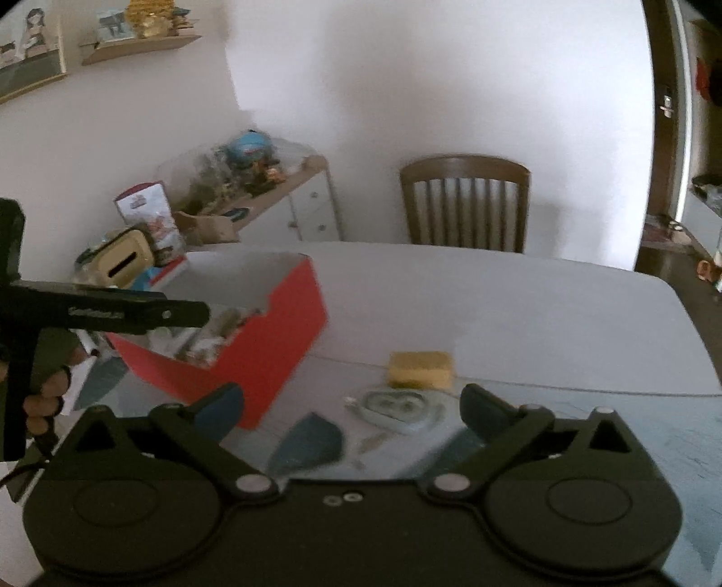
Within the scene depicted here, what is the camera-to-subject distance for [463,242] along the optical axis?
1193mm

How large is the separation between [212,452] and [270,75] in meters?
1.425

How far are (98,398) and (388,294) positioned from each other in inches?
20.70

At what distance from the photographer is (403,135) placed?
109.2 centimetres

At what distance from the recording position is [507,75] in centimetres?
81.7

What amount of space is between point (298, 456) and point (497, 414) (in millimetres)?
278

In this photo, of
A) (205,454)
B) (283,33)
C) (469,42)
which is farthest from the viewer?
(283,33)

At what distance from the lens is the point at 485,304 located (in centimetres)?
45.9

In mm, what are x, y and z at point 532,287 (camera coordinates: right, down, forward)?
(275, -32, 470)

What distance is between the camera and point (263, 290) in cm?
51.2

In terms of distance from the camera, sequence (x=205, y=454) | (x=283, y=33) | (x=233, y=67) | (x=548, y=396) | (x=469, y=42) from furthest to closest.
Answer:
(x=233, y=67)
(x=283, y=33)
(x=469, y=42)
(x=548, y=396)
(x=205, y=454)

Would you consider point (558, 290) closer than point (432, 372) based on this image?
No

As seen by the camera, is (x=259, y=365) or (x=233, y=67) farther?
(x=233, y=67)

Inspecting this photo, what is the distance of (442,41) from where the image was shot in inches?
32.23

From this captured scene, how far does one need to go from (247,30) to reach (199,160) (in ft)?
2.032

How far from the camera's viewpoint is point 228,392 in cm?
11.0

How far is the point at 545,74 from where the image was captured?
2.493ft

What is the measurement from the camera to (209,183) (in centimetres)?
100.9

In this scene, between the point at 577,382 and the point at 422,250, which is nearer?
the point at 577,382

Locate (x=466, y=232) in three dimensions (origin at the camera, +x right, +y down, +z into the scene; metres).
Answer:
(0.410, -0.278, 1.166)

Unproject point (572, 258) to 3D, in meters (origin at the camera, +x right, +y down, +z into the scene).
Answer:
(0.861, -0.197, 1.117)

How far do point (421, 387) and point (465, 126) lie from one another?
997 millimetres

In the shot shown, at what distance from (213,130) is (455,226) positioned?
3.287 feet
